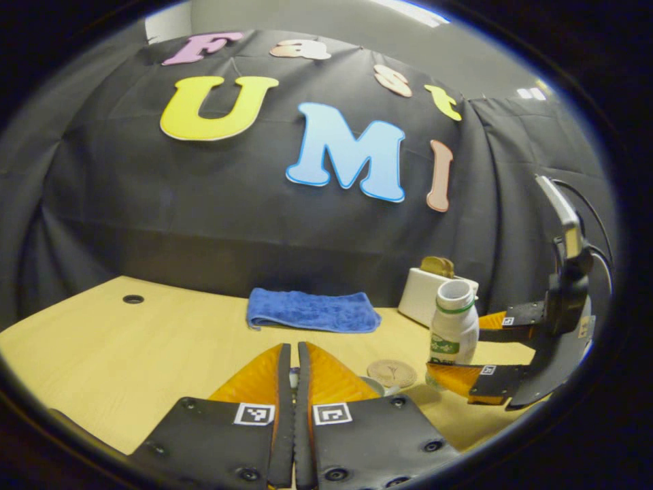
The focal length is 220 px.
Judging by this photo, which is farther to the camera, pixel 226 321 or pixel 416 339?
pixel 416 339

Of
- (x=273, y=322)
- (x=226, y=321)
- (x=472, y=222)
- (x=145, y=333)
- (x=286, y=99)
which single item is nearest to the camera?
(x=145, y=333)

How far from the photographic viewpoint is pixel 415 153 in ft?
2.225

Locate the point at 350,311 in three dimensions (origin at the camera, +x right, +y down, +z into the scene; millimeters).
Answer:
(69, 198, 548)

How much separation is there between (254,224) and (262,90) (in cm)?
51.5

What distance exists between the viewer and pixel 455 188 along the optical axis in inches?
29.07

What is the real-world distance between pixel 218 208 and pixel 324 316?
42.2 cm

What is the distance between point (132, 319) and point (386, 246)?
71.9cm

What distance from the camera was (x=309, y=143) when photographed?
0.576 meters

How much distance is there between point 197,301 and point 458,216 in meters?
0.956

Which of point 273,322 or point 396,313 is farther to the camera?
point 396,313

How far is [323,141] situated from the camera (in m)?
0.586

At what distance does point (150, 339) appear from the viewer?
0.258 metres

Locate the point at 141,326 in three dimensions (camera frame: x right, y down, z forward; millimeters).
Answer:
(-356, 187, 281)

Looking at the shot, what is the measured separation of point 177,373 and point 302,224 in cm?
49.7

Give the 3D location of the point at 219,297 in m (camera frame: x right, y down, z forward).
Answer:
(-0.301, 0.171, 0.544)

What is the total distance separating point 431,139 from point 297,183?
605 mm

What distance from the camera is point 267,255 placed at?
57.5 centimetres

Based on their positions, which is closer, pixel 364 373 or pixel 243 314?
pixel 364 373

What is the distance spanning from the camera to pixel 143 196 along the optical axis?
42.2 centimetres

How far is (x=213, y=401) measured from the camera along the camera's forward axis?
0.053 meters

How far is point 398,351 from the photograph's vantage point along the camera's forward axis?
41.5 centimetres

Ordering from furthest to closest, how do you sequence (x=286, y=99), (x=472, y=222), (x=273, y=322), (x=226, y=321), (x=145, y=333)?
1. (x=472, y=222)
2. (x=286, y=99)
3. (x=273, y=322)
4. (x=226, y=321)
5. (x=145, y=333)
